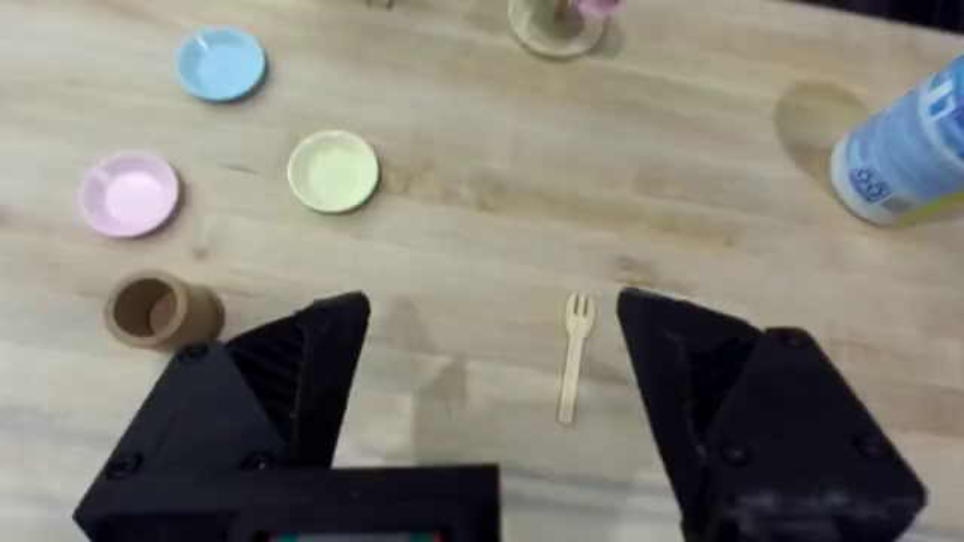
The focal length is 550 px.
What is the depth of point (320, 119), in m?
0.517
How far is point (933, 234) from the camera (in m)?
0.549
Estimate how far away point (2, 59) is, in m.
0.503
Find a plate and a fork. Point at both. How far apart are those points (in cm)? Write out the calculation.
Plate: at (333, 163), depth ~ 50.2 cm
Fork: at (580, 309), depth ~ 48.8 cm
Offset in the image plane ~ 25.9 cm
Depth offset = 50.2 - 48.8 = 1.4 cm
Distance = sqrt(offset in the image plane**2 + depth offset**2) = sqrt(25.9**2 + 1.4**2) = 25.9 cm
